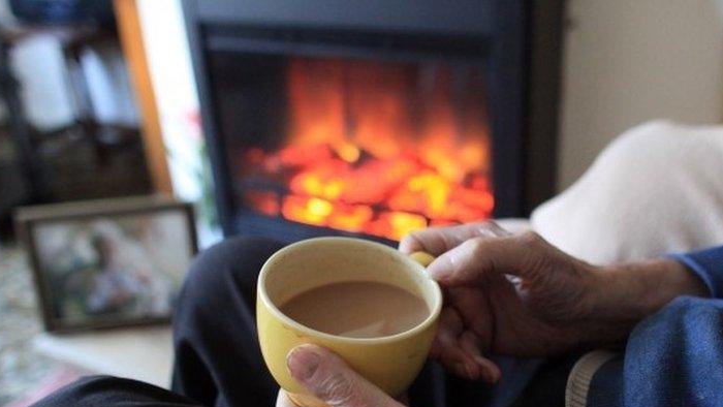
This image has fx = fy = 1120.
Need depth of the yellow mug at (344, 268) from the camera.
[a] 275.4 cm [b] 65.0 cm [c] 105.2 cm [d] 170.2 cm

b

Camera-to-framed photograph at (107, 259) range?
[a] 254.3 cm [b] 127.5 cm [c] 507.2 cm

b

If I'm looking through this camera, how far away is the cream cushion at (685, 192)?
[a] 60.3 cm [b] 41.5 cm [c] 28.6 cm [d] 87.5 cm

d

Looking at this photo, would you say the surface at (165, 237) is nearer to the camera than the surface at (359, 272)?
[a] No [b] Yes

a

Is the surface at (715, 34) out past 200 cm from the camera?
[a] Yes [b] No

b

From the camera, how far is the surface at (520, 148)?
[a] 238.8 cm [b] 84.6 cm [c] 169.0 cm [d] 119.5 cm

d

